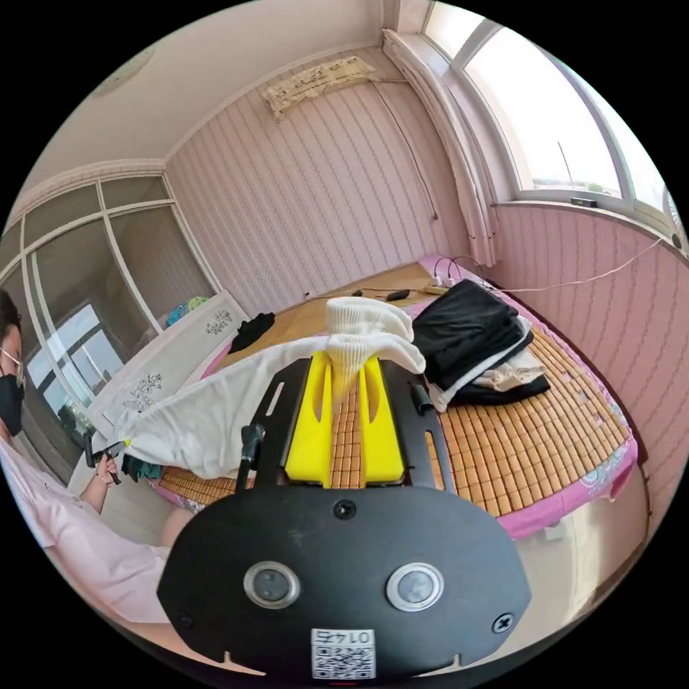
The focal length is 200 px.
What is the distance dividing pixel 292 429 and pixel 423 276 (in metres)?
1.335

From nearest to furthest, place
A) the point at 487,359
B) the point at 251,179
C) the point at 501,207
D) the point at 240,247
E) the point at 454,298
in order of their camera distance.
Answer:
the point at 487,359, the point at 454,298, the point at 501,207, the point at 251,179, the point at 240,247

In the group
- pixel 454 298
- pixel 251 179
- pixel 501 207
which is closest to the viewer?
pixel 454 298

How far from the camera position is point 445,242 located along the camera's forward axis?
4.818ft

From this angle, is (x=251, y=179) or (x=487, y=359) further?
(x=251, y=179)

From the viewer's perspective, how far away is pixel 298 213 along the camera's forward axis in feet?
4.763

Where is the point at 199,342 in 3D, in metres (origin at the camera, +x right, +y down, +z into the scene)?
(-1.228, -0.065, 1.418)

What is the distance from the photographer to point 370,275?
1.705 meters

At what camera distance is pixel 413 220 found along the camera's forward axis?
1.410m

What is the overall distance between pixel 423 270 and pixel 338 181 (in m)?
0.993

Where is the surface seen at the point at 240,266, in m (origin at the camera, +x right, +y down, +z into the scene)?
(-1.054, -0.832, 1.737)

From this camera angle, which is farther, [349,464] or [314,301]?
[314,301]

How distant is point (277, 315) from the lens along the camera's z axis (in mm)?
1849

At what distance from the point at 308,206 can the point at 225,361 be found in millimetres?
1436

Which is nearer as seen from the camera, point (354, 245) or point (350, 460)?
point (350, 460)

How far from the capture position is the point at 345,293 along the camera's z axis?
4.982ft

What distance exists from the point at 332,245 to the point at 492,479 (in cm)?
179.7

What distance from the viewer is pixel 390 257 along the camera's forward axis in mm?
1604

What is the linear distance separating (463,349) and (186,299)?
8.858 feet

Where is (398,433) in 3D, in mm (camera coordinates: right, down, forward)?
(20, 31, 70)

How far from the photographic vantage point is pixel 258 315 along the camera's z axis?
1.926m

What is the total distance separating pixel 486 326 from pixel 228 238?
7.002 feet

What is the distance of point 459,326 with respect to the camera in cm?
42.1
